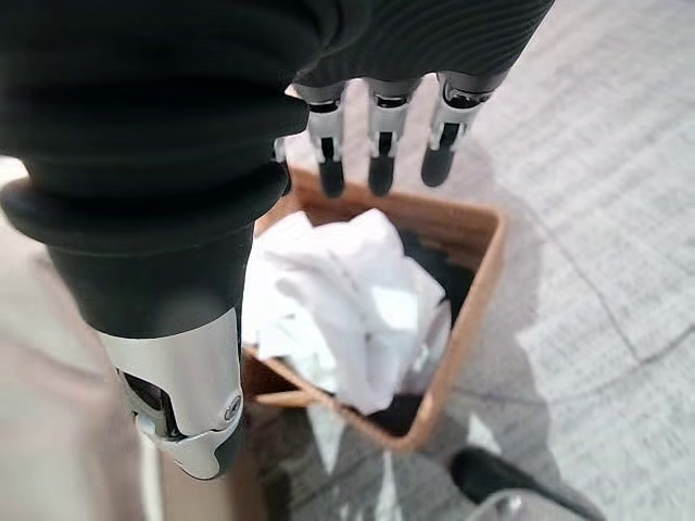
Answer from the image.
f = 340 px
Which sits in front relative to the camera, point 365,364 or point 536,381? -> Point 365,364 is in front.
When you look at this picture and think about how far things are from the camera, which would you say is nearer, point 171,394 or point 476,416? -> That's point 171,394.
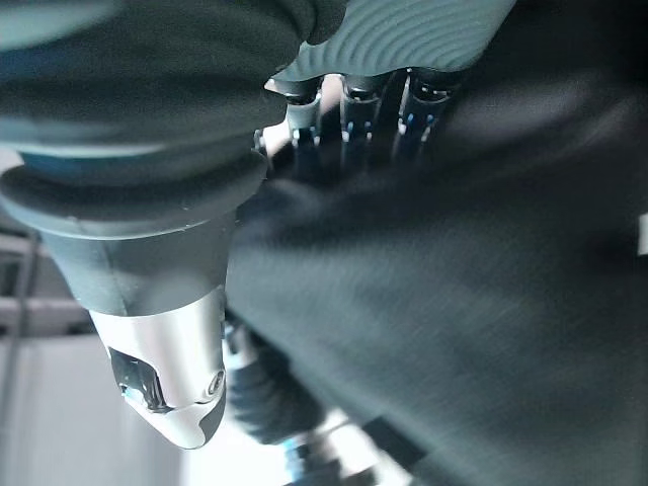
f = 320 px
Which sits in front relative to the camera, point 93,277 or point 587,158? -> Point 93,277 is in front.
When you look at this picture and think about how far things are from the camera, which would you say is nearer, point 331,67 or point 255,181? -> That's point 255,181.
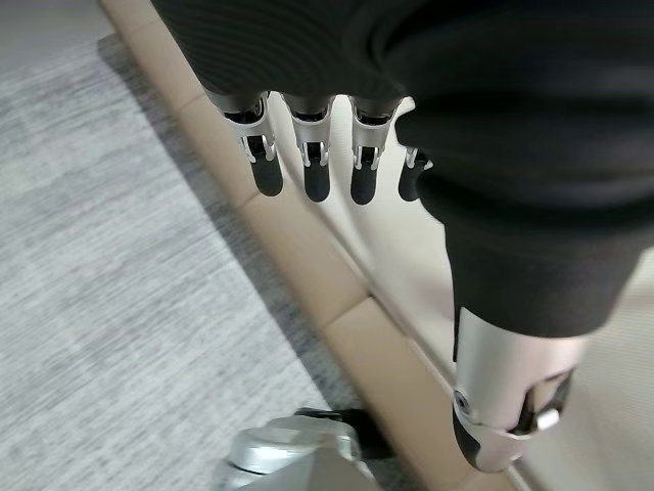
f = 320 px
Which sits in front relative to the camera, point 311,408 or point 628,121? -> Point 628,121 is in front.
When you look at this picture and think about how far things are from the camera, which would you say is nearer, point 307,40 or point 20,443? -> That's point 307,40.
